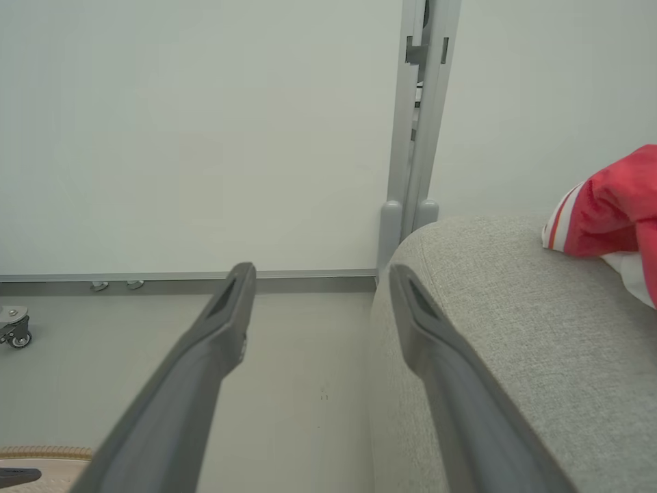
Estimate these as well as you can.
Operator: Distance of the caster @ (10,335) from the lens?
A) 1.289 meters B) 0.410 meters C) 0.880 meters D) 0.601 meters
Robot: D) 0.601 meters
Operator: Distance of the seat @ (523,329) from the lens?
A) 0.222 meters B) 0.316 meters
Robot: A) 0.222 meters
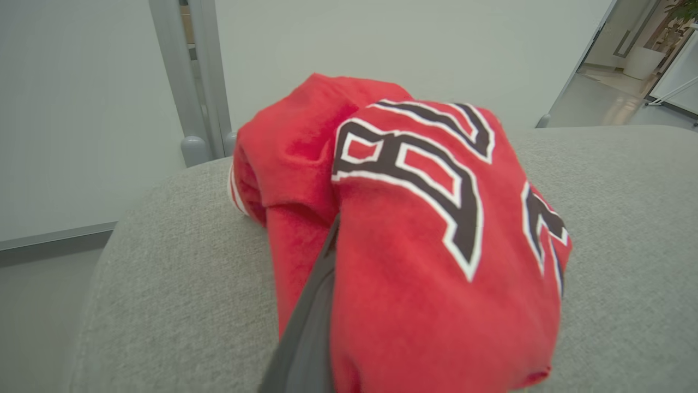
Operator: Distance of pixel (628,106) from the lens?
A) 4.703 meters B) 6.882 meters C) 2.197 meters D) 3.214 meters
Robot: C) 2.197 meters
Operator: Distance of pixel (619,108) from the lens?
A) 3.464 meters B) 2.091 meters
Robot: B) 2.091 meters
